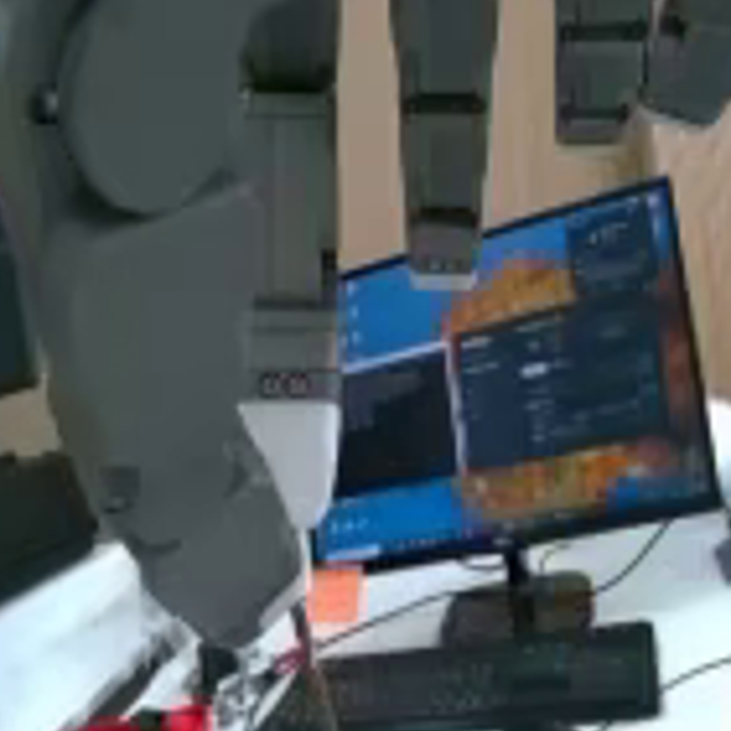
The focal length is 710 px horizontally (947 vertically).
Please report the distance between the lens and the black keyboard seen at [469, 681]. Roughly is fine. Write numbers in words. seventy-nine centimetres
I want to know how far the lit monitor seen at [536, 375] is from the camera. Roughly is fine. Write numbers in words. ninety-three centimetres
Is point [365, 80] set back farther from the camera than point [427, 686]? yep
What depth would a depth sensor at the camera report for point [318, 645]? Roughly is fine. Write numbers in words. one hundred four centimetres
